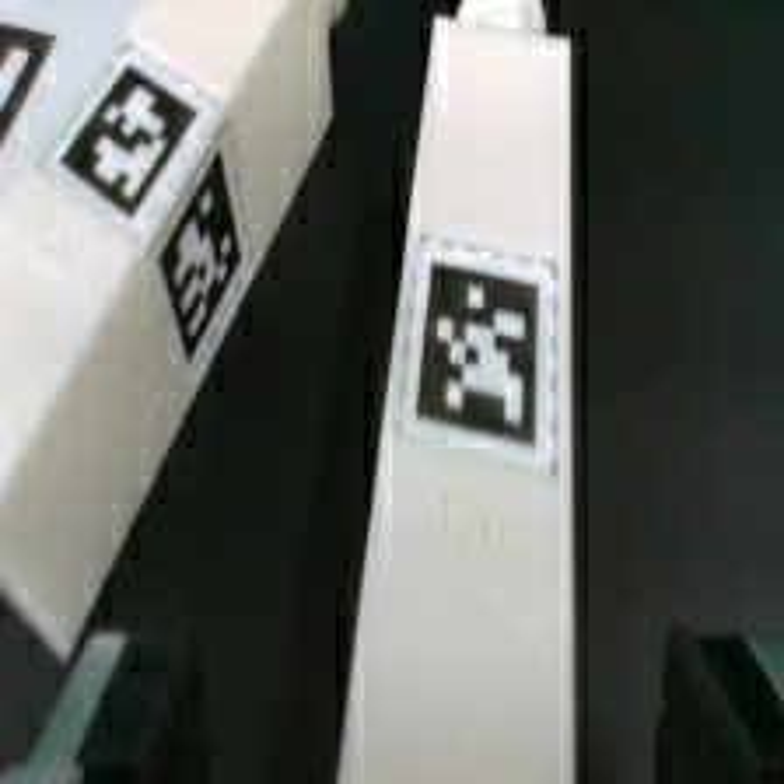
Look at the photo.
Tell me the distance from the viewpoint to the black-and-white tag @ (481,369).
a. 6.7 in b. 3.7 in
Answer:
b.
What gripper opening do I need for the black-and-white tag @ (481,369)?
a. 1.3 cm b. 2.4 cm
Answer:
b.
